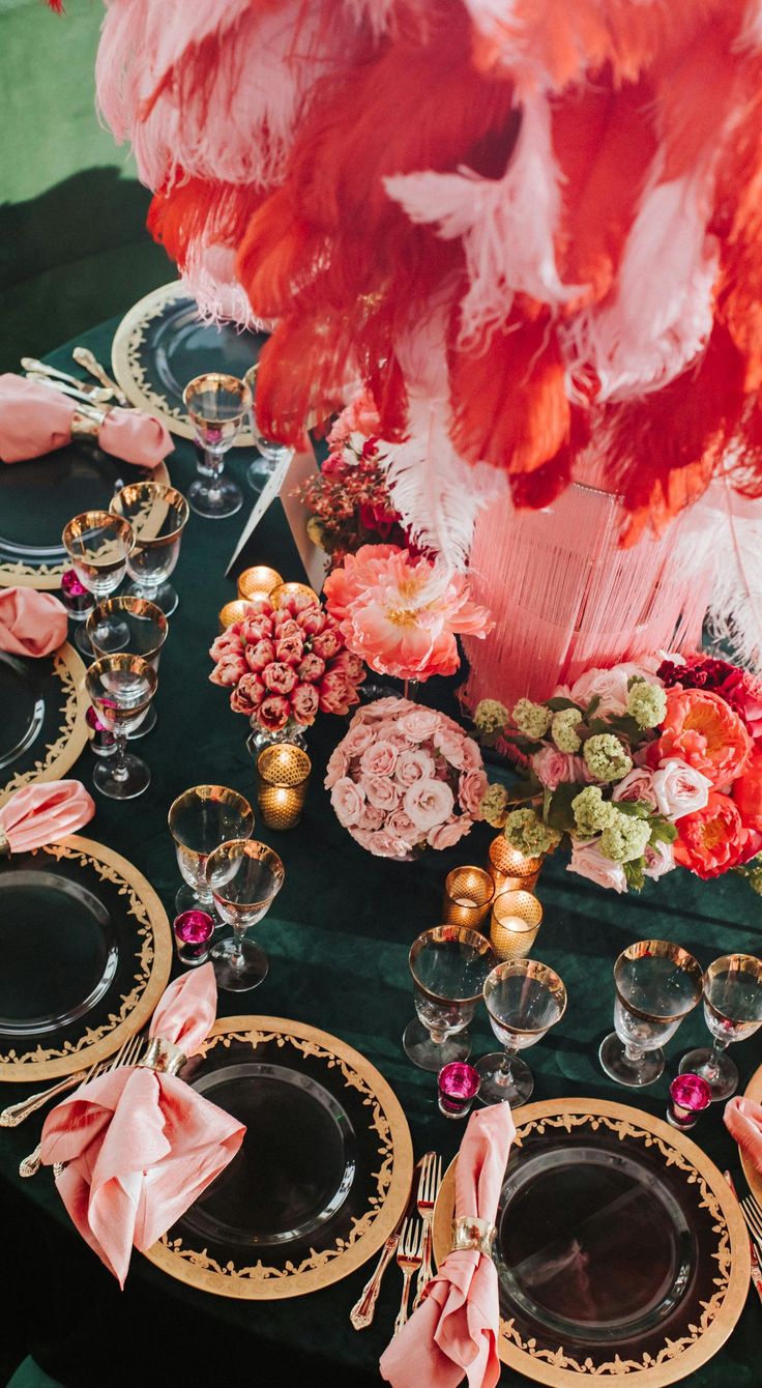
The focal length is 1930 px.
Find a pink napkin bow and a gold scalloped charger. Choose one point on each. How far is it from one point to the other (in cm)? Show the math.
Pink napkin bow: at (142, 1138), depth: about 211.8 cm
Gold scalloped charger: at (290, 1163), depth: about 221.7 cm
Offset in the image plane: about 16.7 cm
Depth offset = 221.7 - 211.8 = 9.9 cm
Distance = sqrt(offset in the image plane^2 + depth offset^2) = sqrt(16.7^2 + 9.9^2) = 19.4 cm
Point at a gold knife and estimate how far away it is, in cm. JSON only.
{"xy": [386, 1256], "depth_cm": 214.7}
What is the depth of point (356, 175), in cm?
179.7
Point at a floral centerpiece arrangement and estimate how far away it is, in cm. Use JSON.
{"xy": [406, 779], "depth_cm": 238.6}
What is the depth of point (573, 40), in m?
1.68
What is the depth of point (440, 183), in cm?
174.1
